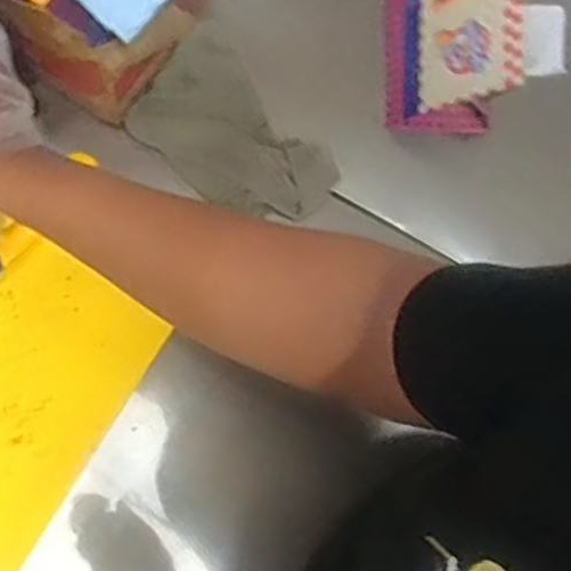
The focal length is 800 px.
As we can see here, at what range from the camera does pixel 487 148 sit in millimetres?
863

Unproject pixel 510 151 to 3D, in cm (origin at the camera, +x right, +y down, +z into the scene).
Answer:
(23.4, -14.3, 87.1)

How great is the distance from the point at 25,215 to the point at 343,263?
0.189 metres

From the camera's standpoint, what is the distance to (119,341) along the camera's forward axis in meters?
0.771

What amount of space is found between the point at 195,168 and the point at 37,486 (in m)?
0.348

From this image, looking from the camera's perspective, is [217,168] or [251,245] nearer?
[251,245]

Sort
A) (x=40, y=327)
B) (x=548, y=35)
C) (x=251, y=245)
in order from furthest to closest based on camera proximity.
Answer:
(x=548, y=35) → (x=40, y=327) → (x=251, y=245)

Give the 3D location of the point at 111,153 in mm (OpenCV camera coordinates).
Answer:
(-182, -138, 812)

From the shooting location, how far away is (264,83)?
0.847 m

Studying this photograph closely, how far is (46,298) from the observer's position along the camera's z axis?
76.3 centimetres

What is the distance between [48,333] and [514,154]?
0.519 m

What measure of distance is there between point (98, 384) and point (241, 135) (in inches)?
11.24

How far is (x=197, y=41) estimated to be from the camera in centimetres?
80.9

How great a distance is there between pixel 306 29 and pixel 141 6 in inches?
12.87

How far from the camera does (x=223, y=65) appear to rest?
0.819 metres

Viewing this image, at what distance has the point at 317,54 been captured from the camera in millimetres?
873

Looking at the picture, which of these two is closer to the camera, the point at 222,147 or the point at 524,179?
the point at 222,147

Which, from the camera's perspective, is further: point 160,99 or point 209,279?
point 160,99

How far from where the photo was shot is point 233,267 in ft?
1.565

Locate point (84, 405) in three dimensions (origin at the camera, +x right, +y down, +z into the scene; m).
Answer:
(-0.196, 0.117, 0.768)

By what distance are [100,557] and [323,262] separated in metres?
0.631

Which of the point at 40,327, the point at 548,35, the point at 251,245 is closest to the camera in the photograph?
the point at 251,245

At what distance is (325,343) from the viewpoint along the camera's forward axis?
18.96 inches
